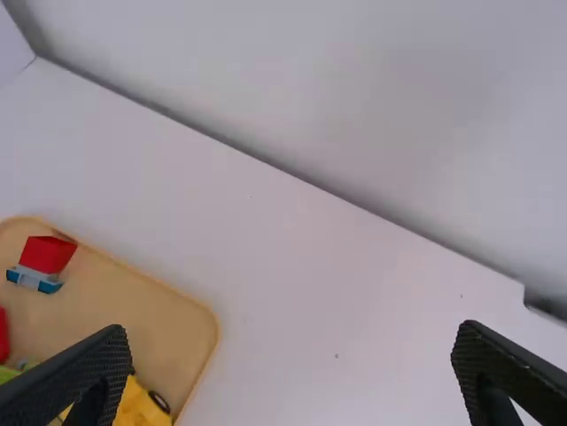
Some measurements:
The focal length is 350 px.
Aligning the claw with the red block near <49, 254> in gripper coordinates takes 24.3 centimetres left and 11.3 centimetres down.
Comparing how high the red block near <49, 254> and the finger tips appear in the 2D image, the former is higher.
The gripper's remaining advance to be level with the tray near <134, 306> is 21.1 centimetres.
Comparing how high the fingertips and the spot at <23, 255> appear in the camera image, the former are lower.
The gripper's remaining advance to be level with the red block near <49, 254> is 22.2 centimetres.
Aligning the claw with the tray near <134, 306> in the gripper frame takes 16.4 centimetres left and 17.0 centimetres down.
